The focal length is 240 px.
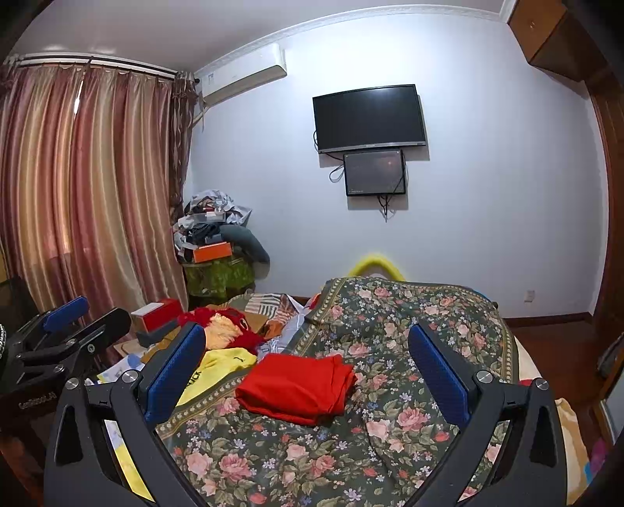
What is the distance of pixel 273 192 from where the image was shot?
183.3 centimetres

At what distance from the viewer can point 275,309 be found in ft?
4.04

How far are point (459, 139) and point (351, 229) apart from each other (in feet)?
3.32

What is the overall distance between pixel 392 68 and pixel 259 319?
1.82 meters

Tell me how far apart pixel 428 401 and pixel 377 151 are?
4.640 ft

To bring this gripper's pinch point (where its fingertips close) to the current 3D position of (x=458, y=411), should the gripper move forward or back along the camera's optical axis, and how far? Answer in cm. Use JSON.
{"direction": "back", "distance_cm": 7.1}

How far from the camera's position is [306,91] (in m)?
1.50

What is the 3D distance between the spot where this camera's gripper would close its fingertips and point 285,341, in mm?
675

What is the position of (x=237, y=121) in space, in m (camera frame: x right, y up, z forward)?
(-0.586, 1.195, 1.798)

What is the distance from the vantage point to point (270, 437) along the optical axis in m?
0.38

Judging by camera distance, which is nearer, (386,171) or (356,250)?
(386,171)

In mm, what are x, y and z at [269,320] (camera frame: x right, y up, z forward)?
(-175, -307, 1148)

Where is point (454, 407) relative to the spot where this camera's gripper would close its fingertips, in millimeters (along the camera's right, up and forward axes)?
(53, -18, -67)

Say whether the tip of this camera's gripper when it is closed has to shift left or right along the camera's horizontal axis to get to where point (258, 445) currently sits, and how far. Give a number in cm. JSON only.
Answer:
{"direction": "left", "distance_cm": 9.0}

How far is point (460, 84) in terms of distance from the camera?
1052mm

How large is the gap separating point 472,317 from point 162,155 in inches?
93.94

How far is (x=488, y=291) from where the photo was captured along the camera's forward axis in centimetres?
133.8

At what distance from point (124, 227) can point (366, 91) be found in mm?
2001

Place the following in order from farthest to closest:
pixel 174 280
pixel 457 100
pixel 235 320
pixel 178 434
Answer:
1. pixel 174 280
2. pixel 457 100
3. pixel 235 320
4. pixel 178 434

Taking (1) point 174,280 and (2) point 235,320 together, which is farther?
(1) point 174,280

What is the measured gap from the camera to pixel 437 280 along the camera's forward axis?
4.892 ft

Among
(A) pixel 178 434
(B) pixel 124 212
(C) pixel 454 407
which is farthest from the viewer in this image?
(B) pixel 124 212

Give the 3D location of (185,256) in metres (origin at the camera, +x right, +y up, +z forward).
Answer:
(-0.914, 0.012, 1.690)

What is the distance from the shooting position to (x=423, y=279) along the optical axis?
1533 millimetres

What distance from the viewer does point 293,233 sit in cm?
185.0

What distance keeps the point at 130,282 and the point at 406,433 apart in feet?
6.08

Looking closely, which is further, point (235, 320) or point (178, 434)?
point (235, 320)
